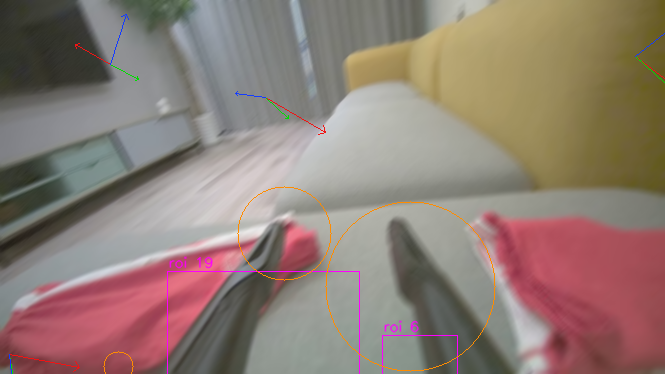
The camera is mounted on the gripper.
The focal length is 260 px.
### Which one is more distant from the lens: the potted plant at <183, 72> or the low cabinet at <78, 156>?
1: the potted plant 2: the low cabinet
1

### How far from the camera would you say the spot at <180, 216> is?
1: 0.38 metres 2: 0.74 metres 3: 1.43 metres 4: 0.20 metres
3

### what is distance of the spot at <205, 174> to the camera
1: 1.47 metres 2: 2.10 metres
2

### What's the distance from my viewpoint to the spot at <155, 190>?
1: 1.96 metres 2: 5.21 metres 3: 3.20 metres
1

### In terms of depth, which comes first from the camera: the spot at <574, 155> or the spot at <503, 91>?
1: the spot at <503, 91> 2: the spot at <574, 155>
2

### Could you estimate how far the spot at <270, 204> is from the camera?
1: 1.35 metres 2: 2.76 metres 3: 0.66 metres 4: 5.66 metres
1

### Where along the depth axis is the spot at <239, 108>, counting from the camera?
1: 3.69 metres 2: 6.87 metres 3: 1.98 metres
1

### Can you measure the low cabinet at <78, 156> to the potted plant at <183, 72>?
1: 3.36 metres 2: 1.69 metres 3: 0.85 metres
2

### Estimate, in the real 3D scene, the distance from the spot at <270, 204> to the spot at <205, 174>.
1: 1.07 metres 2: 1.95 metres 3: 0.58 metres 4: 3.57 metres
1

